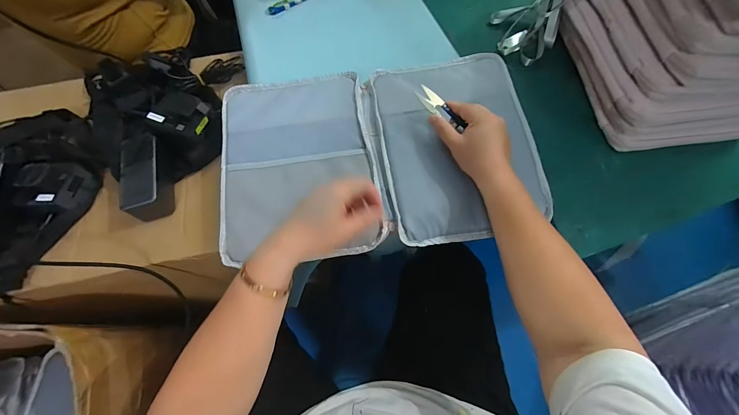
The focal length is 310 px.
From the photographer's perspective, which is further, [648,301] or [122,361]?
[648,301]

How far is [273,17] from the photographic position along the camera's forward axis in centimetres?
59.2

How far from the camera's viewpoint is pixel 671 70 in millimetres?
382

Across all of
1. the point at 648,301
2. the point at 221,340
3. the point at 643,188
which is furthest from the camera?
the point at 648,301

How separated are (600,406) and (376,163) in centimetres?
34.4

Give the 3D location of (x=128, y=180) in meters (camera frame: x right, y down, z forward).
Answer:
(-0.364, -0.041, 0.474)

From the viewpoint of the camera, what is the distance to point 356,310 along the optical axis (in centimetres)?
107.8

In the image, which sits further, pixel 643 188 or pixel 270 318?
pixel 643 188

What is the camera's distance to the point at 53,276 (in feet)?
1.524

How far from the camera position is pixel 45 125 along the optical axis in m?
0.524

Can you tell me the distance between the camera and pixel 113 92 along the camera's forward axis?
0.535 meters

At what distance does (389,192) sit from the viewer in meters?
0.434

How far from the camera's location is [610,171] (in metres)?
0.469

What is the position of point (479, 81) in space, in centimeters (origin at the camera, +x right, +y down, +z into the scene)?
(17.3, -20.0, 49.6)

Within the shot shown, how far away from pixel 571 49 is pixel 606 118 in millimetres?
145

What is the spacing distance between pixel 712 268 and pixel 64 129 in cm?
176.2

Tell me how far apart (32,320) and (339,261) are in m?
0.748

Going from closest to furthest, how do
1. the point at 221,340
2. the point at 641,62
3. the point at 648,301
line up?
the point at 221,340 → the point at 641,62 → the point at 648,301

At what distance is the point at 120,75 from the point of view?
1.750 ft

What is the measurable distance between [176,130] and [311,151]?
225 mm

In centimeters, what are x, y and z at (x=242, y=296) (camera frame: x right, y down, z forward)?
(-12.6, 8.9, 31.1)

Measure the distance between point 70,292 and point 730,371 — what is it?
1.166m

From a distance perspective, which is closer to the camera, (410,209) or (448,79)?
(410,209)
